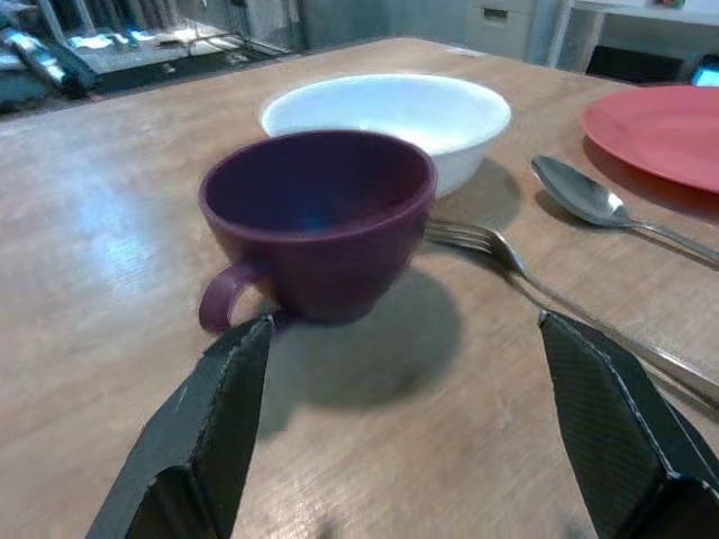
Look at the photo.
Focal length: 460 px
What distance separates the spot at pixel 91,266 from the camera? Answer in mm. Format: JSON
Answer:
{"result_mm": 253}
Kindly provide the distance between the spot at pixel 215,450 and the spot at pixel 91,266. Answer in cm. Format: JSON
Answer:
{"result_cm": 22.5}
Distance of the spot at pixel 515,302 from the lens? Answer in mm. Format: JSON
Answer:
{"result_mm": 218}
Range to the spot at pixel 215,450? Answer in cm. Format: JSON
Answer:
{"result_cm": 7.1}
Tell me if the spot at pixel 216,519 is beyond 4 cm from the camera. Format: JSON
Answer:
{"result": true}
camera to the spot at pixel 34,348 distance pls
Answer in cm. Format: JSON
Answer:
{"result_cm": 20.6}
